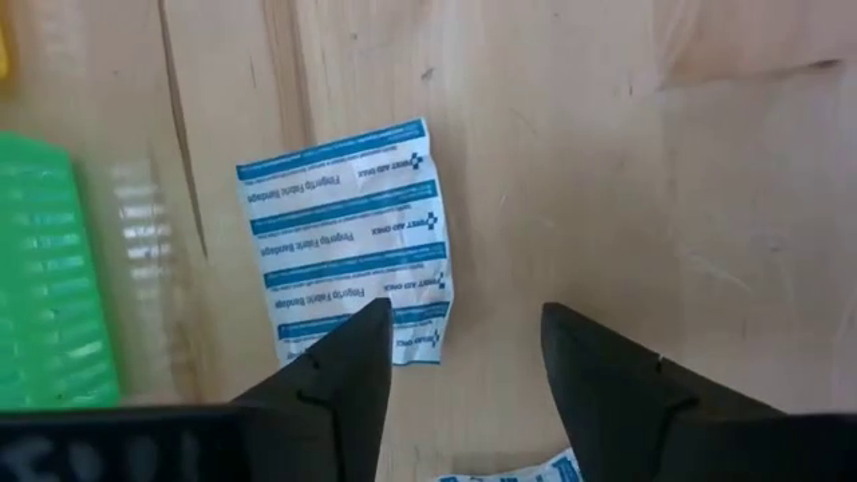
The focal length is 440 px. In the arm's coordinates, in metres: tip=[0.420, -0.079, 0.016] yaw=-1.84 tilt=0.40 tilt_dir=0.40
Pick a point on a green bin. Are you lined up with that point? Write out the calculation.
Green bin: at (46, 268)
Spot straight below the gripper: (472, 320)
Offset right in the picture ≈ -0.120 m
Offset up in the picture ≈ 0.013 m
Picture right, in the arm's axes = (cos(yaw), sin(yaw)) = (cos(-1.84), sin(-1.84)) = (-0.266, -0.964)
Picture up, in the arm's axes = (-sin(yaw), cos(yaw)) = (0.964, -0.266)
Move = offset right * picture right + offset up * picture up = -0.120 * (-0.266, -0.964) + 0.013 * (0.964, -0.266) = (0.044, 0.112) m
Target = tip + move = (0.420, -0.079) + (0.044, 0.112) = (0.464, 0.033) m
Distance to move = sqrt(0.044^2 + 0.112^2) = 0.120 m
Lined up (within 0.02 m)? 0.120 >= 0.02, so no
